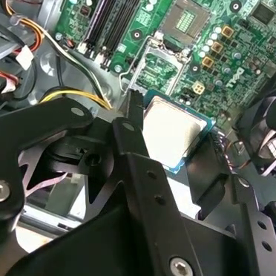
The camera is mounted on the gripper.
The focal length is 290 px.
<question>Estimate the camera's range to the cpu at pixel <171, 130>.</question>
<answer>5.9 inches, roughly.</answer>
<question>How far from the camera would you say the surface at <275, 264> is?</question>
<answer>Maybe 3.0 inches.</answer>
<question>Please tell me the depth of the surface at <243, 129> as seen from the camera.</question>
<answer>11.5 inches, roughly.</answer>
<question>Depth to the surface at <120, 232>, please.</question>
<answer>Close to 2.8 inches.</answer>
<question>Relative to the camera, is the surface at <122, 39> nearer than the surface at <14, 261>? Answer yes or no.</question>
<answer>no</answer>
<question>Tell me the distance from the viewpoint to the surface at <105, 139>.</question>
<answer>I'd say 4.3 inches.</answer>
